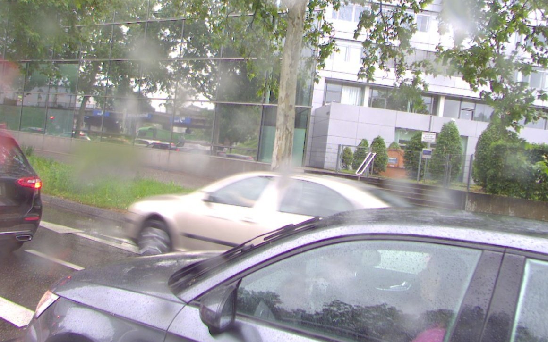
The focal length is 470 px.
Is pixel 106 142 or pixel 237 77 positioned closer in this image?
pixel 106 142

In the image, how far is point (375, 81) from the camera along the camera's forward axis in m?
12.2

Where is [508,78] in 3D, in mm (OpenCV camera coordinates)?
(4098, -1570, 8346)

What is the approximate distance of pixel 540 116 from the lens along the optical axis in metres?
8.79

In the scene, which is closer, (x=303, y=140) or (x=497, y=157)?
(x=497, y=157)

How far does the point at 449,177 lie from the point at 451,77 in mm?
11200

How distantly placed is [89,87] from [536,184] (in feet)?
104

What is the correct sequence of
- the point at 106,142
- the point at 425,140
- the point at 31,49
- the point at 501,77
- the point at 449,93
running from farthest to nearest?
the point at 449,93
the point at 106,142
the point at 425,140
the point at 31,49
the point at 501,77

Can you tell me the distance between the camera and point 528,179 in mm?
15804

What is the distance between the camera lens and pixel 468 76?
860cm

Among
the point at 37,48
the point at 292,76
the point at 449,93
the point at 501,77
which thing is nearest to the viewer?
the point at 501,77

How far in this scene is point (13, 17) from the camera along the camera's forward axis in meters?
16.5

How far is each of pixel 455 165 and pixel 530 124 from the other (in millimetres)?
12087

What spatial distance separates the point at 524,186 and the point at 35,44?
60.4 feet

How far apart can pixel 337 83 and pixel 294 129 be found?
36291 millimetres

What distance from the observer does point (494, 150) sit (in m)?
16.3

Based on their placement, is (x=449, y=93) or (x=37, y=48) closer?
(x=37, y=48)

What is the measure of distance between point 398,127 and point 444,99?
1014cm

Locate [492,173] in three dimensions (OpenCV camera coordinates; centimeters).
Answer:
(742, 8, 1631)

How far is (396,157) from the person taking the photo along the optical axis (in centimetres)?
3287

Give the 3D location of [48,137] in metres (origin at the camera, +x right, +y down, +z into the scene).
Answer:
(-13.76, -1.99, 27.77)

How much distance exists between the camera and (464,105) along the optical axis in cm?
4705

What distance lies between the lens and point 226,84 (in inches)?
1153
